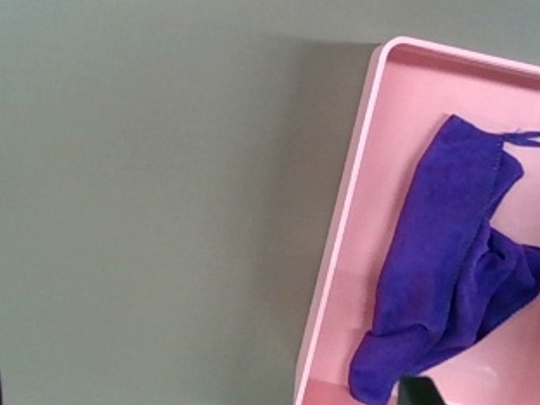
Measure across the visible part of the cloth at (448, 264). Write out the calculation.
Real size ≈ 12.5 cm
Endpoints: (391, 245), (537, 294)
Apparent size = √((537 − 391)² + (294 − 245)²) = 154 px
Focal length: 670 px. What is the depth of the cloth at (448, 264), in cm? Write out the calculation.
Distance = focal length × real size ÷ apparent size = 670 × 12.5 ÷ 154 = 54.4 cm
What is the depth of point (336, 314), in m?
0.584
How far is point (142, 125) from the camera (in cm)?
55.6
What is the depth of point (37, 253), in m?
0.583
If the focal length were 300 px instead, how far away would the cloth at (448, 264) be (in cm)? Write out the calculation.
Distance = focal length × real size ÷ apparent size = 300 × 12.5 ÷ 154 = 24.4 cm
